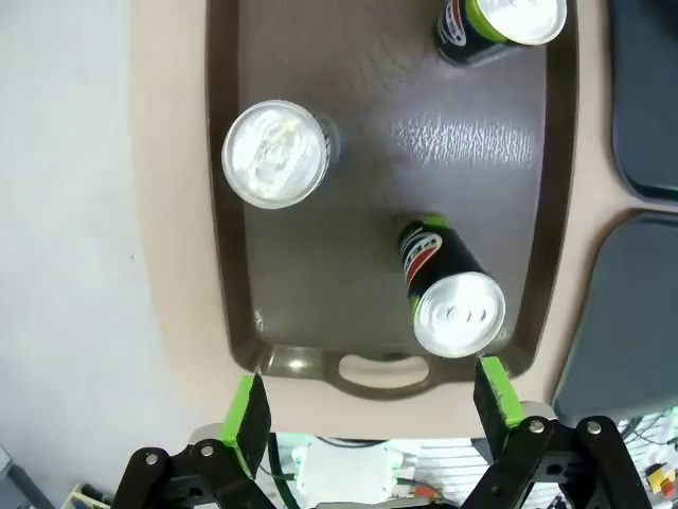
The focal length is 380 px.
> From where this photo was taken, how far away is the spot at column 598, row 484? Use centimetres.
6.8 centimetres
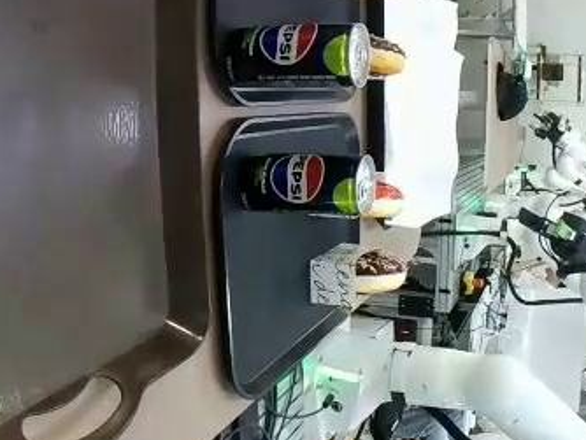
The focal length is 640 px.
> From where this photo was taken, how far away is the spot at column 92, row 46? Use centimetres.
38.2 centimetres
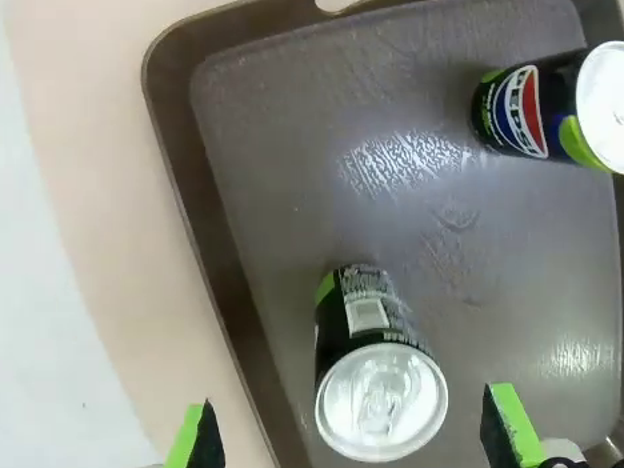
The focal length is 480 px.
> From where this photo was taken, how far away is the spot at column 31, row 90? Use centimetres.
25.8 centimetres
